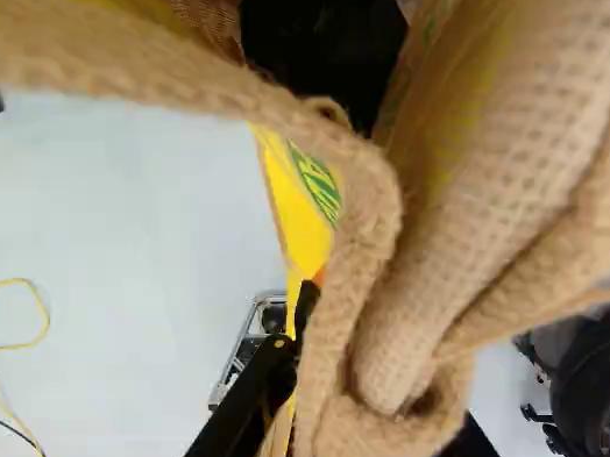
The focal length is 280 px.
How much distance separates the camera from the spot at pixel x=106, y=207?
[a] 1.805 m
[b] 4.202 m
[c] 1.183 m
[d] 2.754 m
c

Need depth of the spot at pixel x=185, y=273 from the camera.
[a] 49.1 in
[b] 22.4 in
a

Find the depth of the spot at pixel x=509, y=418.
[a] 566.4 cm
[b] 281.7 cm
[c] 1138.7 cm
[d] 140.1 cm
d

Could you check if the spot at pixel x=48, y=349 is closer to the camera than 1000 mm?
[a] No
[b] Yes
a

